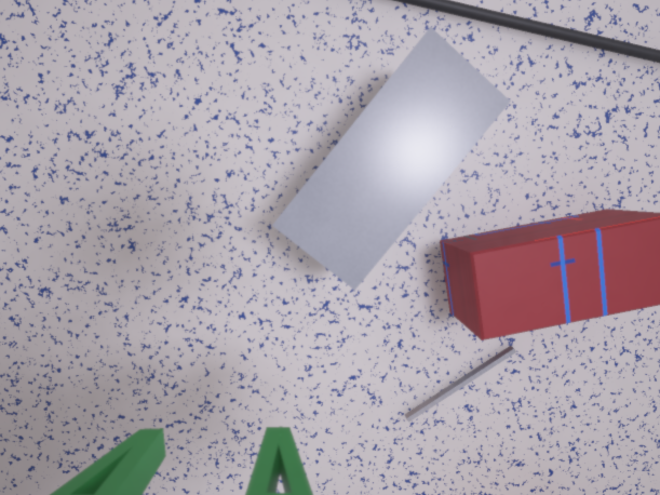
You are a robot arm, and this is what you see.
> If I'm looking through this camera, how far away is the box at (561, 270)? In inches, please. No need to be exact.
5 in.
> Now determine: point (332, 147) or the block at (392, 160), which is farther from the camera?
Point (332, 147).
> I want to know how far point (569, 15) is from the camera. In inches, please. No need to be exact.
6 in.
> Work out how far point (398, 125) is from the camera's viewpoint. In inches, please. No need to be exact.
5 in.
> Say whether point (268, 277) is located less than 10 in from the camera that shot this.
Yes.
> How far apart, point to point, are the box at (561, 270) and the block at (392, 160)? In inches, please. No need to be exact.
3 in.
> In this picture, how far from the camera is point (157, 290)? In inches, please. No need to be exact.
6 in.
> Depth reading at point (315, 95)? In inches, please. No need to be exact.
6 in.
